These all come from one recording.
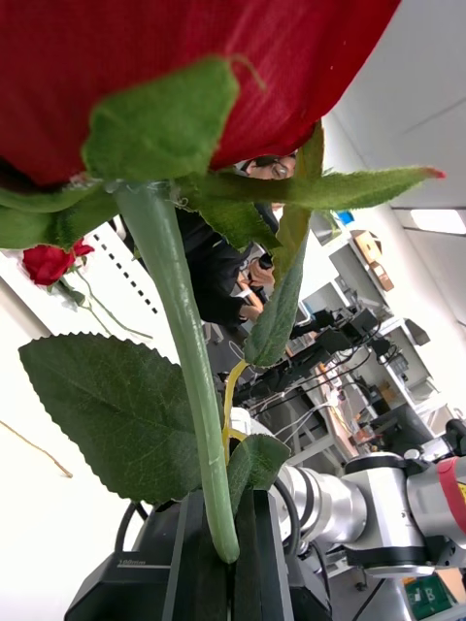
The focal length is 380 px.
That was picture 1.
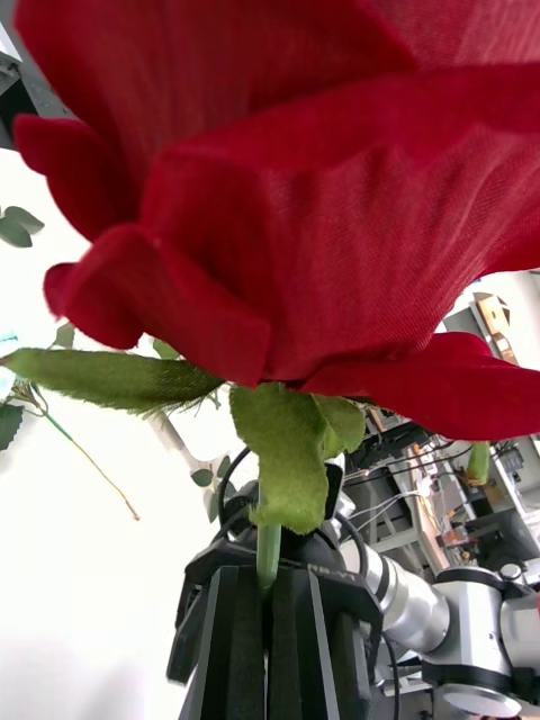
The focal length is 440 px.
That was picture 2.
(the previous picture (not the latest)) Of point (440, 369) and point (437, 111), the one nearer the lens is point (437, 111).
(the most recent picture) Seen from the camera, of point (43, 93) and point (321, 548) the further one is point (43, 93).
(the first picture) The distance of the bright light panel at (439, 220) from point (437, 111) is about 1.20 metres.
